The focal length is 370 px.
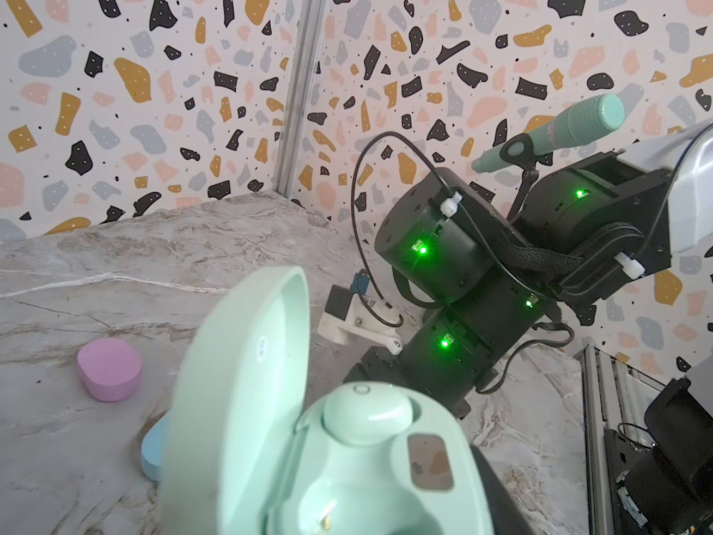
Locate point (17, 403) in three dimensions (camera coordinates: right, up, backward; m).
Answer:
(-0.276, -0.103, -0.317)

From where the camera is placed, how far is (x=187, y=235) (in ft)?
1.95

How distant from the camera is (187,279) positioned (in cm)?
50.5

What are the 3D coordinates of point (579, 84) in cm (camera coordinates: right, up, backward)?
(36.8, 28.0, -57.3)

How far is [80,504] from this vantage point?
271 millimetres

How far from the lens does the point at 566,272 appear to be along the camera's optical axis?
213mm

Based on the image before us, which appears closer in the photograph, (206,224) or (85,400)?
(85,400)

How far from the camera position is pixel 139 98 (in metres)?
0.55

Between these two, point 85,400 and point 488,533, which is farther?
point 85,400

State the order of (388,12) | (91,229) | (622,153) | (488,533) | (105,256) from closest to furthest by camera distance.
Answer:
(488,533) < (622,153) < (105,256) < (91,229) < (388,12)

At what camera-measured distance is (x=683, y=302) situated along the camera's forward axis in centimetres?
58.1

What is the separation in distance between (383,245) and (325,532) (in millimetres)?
188

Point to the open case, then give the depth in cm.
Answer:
(372, 484), 7.1 cm

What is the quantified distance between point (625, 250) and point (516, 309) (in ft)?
0.23

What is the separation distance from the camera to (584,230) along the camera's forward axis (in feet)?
0.68

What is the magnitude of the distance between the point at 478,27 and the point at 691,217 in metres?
0.55

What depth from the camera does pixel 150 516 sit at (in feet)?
0.91

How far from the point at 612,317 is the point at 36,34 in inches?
35.96
